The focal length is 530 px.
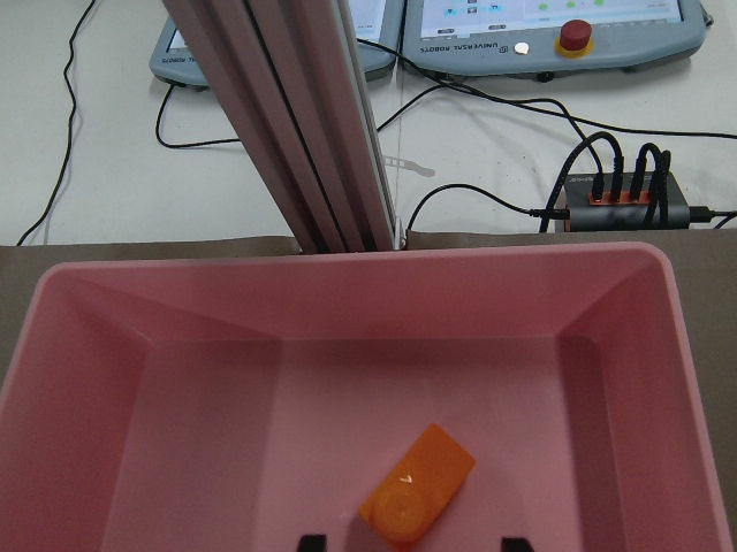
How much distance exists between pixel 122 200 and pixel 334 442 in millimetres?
410

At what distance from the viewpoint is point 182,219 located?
565 millimetres

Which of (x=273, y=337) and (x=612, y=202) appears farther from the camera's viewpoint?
(x=612, y=202)

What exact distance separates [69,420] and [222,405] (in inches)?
3.46

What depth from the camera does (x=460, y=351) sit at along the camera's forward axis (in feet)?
1.11

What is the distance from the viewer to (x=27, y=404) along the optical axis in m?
0.28

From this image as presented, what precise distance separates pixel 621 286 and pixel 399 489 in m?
0.16

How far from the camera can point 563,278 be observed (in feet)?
0.89

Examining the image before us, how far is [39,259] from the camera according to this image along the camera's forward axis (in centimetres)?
43.3

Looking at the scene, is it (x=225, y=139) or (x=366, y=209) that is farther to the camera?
(x=225, y=139)

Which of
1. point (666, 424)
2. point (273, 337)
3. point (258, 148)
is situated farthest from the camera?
point (273, 337)

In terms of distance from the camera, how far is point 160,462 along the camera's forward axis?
1.111ft

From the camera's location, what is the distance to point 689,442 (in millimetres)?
213

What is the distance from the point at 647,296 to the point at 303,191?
0.18 metres

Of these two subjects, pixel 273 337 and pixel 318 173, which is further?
pixel 273 337

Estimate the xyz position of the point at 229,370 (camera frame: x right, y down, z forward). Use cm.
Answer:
(-9.4, 6.5, 35.9)

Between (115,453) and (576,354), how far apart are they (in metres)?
0.30

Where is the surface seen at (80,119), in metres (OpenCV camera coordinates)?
(-0.362, -0.194, 0.664)

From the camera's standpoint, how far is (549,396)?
0.32 meters

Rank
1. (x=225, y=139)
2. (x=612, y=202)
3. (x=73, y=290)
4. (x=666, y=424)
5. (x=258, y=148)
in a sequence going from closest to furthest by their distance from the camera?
(x=666, y=424) < (x=258, y=148) < (x=73, y=290) < (x=612, y=202) < (x=225, y=139)

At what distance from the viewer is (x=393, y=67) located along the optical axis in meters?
0.60

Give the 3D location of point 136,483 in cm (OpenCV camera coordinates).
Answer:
(-14.7, 13.2, 33.5)

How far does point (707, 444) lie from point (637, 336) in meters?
0.07
